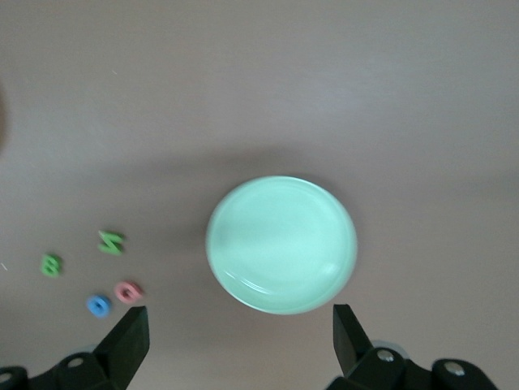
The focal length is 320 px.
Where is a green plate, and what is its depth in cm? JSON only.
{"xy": [281, 243], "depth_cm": 44.9}
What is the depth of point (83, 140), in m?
0.44
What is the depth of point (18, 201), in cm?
46.4
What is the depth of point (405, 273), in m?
0.45
